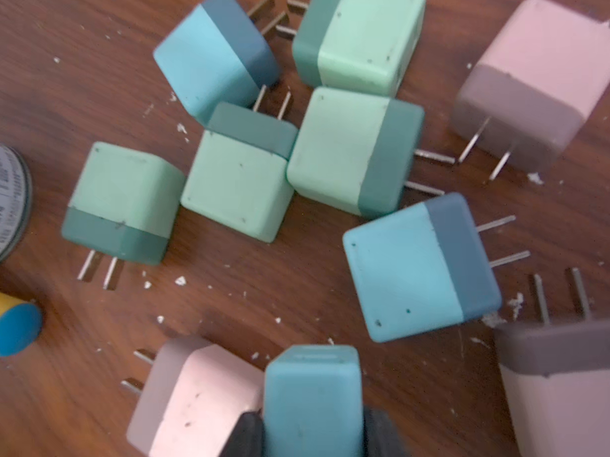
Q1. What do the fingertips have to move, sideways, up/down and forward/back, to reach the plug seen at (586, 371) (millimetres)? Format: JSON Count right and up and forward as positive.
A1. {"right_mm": 88, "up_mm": 7, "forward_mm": 15}

